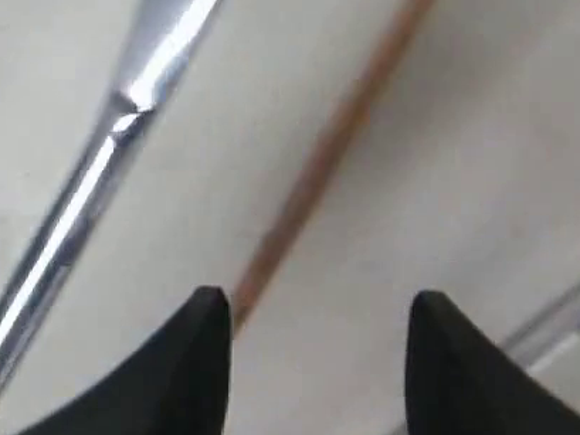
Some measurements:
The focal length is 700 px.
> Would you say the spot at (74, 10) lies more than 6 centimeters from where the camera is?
yes
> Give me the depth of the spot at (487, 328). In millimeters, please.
174 millimeters
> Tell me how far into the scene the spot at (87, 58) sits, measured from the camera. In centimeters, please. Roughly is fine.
15 centimeters
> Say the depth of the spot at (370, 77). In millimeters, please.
154 millimeters
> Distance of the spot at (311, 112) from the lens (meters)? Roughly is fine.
0.16 meters
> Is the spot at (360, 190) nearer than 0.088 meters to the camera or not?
no
